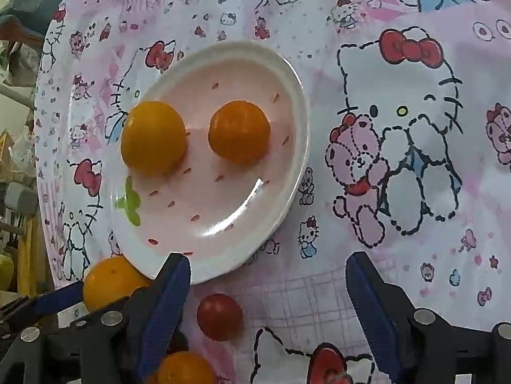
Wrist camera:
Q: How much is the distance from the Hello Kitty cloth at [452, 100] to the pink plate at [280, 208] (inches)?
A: 5 inches
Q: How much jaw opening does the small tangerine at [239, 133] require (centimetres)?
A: 5 centimetres
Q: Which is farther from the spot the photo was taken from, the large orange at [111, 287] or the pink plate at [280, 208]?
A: the large orange
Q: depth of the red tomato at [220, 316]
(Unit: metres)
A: 0.17 metres
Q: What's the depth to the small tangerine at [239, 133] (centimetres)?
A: 19 centimetres
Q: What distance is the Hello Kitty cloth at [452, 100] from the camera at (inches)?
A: 6 inches
